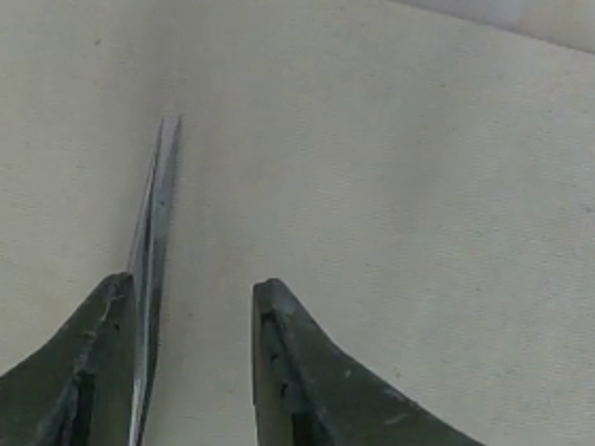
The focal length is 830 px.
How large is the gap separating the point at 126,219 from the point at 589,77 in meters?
0.098

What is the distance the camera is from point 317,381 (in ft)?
0.322

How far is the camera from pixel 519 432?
0.174 metres

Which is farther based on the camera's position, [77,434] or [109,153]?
[109,153]

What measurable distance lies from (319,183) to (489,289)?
4.0 cm

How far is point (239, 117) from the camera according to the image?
0.173m

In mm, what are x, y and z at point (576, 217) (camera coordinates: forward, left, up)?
(172, -54, 1)

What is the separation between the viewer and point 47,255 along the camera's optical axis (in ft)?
0.574

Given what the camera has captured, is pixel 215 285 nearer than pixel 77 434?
No

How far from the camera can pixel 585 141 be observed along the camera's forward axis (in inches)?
6.74

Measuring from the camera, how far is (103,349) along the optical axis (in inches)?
4.22

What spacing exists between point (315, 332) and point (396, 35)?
7.8cm

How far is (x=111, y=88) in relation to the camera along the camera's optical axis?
0.568ft

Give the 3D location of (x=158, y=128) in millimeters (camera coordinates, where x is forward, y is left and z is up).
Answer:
(173, 30, 20)

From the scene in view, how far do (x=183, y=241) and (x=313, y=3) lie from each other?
0.056 m

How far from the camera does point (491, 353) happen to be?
0.173 meters

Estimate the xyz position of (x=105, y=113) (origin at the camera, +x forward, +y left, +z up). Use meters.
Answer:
(0.173, 0.041, 0.023)

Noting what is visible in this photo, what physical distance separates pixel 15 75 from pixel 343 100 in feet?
0.231

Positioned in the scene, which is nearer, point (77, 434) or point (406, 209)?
point (77, 434)

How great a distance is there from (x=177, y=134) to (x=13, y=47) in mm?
41

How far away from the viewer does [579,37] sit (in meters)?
0.172
